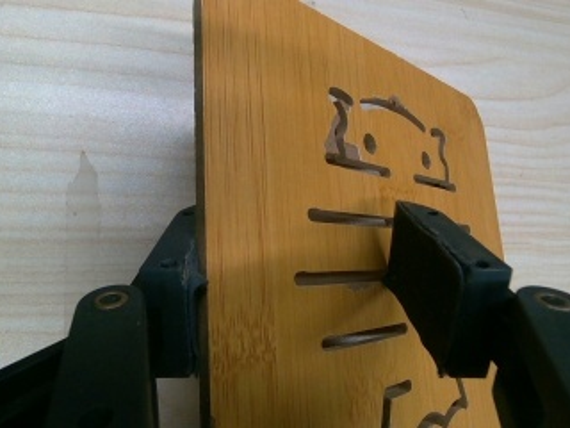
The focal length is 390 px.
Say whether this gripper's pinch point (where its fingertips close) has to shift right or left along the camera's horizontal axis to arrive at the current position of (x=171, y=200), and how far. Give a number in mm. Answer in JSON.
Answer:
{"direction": "left", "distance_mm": 44}

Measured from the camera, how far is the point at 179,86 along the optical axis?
0.137 m

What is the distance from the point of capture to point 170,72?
137 mm

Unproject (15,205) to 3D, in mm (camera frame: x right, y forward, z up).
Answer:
(-82, 113, 2)

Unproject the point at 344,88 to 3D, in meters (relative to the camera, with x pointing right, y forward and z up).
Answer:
(0.016, 0.105, 0.034)

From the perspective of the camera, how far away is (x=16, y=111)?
0.118 metres

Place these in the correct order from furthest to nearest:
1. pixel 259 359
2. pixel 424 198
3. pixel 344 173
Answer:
pixel 424 198 > pixel 344 173 > pixel 259 359

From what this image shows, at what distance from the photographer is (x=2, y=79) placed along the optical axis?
0.389 feet

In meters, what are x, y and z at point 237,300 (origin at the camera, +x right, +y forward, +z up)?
(-0.009, 0.074, -0.017)

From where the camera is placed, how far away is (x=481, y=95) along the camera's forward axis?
0.183 m

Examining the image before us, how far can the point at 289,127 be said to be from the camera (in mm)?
90

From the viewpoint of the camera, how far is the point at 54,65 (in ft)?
0.408

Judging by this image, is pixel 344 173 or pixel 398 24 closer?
pixel 344 173

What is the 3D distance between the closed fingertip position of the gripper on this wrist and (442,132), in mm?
73

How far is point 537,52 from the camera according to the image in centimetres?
20.0

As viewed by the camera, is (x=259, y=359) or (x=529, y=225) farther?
(x=529, y=225)

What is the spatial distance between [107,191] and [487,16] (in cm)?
19.5

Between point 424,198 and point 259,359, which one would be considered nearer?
point 259,359

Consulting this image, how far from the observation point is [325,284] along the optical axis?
8.9 cm

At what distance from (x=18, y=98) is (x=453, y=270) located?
13.3 centimetres

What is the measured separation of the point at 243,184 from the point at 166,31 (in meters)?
0.092

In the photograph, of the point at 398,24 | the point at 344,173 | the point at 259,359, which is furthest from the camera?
the point at 398,24

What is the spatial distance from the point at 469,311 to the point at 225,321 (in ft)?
0.150

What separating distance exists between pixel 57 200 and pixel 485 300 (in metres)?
0.118

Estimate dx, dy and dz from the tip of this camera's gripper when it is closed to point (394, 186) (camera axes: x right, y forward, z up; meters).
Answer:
(0.026, 0.000, 0.016)

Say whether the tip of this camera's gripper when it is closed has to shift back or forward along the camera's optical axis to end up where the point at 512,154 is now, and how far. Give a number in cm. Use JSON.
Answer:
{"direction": "forward", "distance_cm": 6.7}
